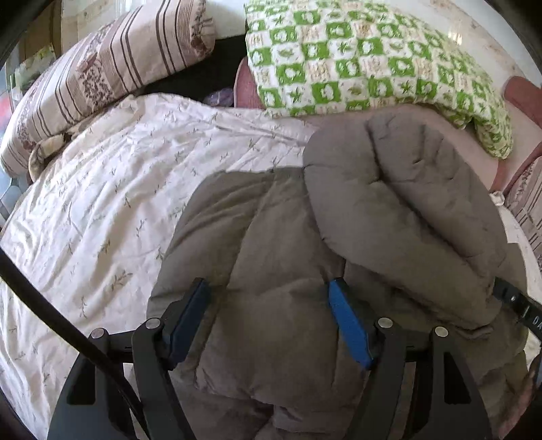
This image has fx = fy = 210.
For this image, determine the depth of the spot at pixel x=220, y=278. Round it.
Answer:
I'd say 12 cm.
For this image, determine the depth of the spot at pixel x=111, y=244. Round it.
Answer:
I'd say 18 cm.
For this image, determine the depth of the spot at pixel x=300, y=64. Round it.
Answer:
I'd say 25 cm.
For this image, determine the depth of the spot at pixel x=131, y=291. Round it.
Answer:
I'd say 16 cm.
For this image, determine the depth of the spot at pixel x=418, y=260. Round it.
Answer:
I'd say 9 cm.
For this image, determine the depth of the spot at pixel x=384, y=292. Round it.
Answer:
I'd say 10 cm.
